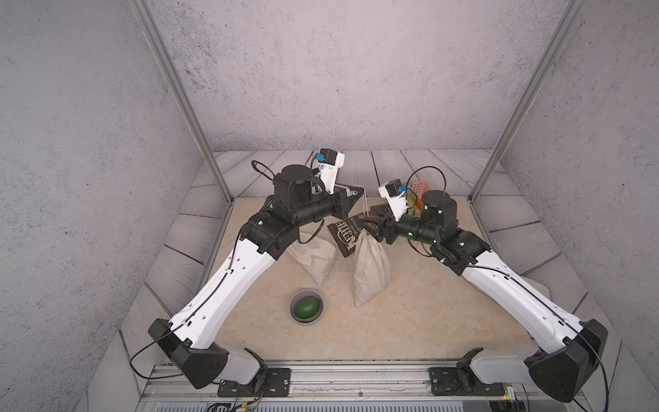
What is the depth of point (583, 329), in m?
0.407
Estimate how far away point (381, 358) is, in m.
0.802
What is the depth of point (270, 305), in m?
0.902
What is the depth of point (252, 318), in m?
0.877
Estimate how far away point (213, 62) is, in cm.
82.8
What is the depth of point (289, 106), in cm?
94.5
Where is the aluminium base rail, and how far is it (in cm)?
(369, 380), 75.8 cm
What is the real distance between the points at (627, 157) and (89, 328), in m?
1.279
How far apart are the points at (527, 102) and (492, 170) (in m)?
0.296
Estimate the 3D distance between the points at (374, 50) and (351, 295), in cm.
80.9
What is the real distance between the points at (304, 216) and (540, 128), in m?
0.874
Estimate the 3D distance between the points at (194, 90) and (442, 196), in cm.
88.5
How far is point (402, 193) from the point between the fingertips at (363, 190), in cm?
9.2
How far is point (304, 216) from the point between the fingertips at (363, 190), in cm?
17.7
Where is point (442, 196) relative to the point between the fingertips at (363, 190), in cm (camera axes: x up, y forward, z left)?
-2.2, -8.7, -15.5
